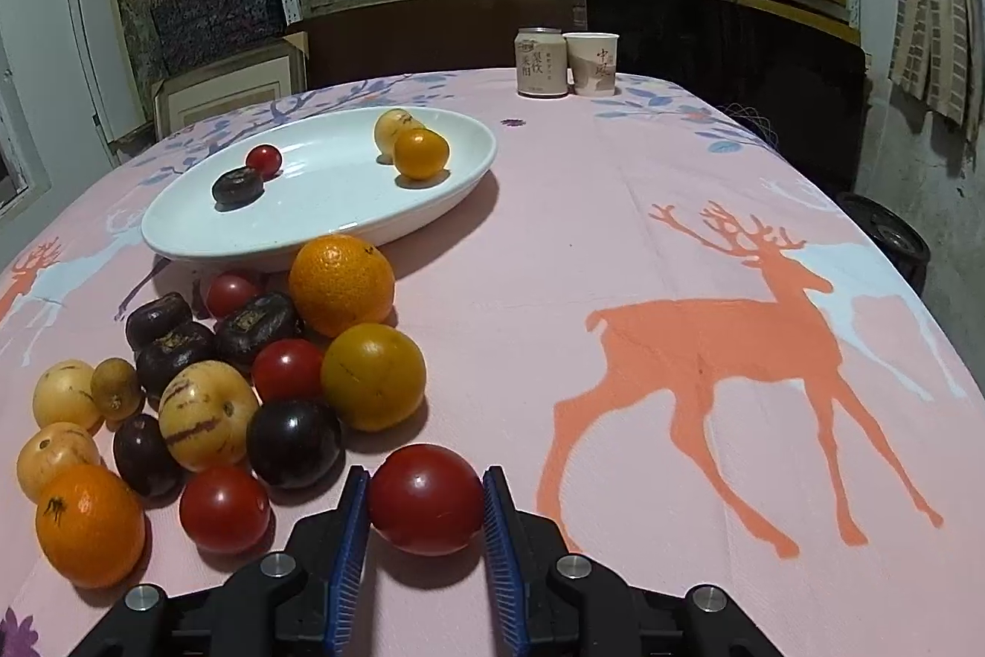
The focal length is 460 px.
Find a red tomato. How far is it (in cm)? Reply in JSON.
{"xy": [426, 493], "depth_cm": 11.1}
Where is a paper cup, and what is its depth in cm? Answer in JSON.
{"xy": [592, 50], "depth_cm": 43.5}
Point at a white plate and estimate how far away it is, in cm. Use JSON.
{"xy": [332, 184], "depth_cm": 32.2}
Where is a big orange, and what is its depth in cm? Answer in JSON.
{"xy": [88, 513], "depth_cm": 11.2}
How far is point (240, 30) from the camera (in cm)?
121.6
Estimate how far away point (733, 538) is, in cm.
11.5
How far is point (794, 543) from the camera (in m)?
0.11
